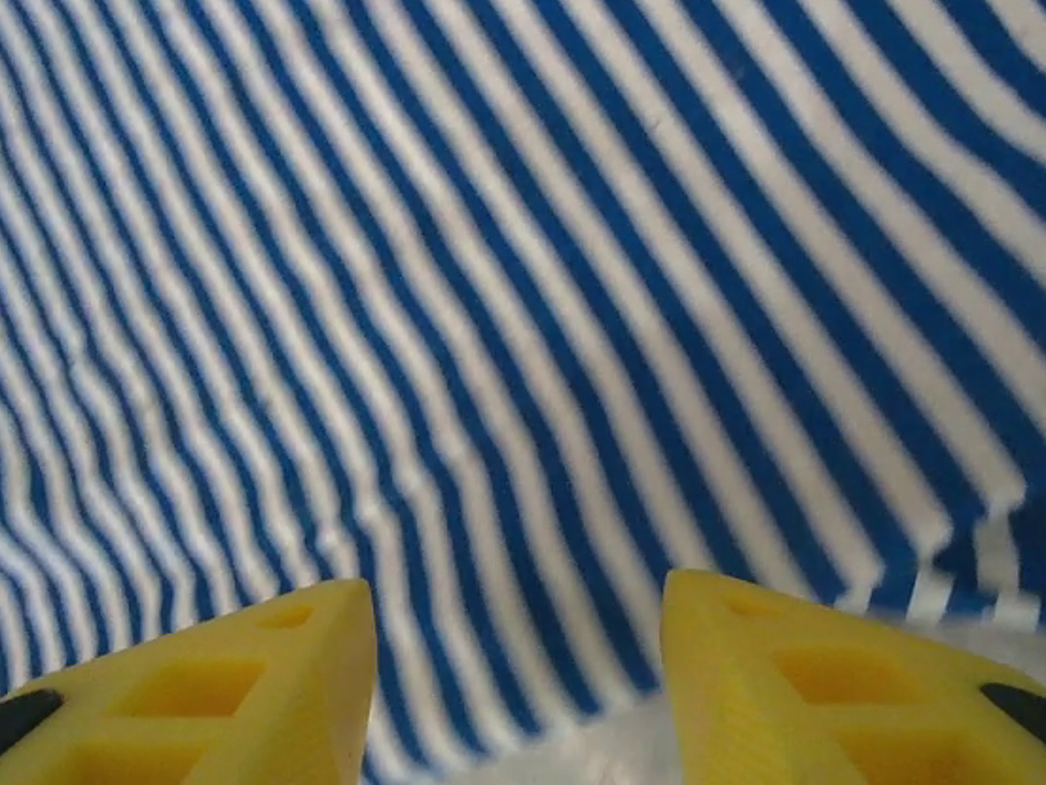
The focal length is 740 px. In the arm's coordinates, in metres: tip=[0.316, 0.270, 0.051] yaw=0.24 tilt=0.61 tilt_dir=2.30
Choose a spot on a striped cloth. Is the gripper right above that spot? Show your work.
Striped cloth: pixel (497, 245)
Going straight down, the gripper lands at: (574, 561)
Offset right in the image ~ -0.012 m
Offset up in the image ~ 0.052 m
Image right, in the arm's axes = (cos(yaw), sin(yaw)) = (cos(0.24), sin(0.24)) = (0.971, 0.238)
Image up, in the arm's axes = (-sin(yaw), cos(yaw)) = (-0.238, 0.971)
Move = offset right * image right + offset up * image up = -0.012 * (0.971, 0.238) + 0.052 * (-0.238, 0.971) = (-0.024, 0.048) m
Target = tip + move = (0.316, 0.270) + (-0.024, 0.048) = (0.292, 0.318) m
Length of the move = sqrt((-0.024)**2 + 0.048**2) = 0.054 m
Lined up (within 0.02 m)? 0.054 >= 0.02, so no
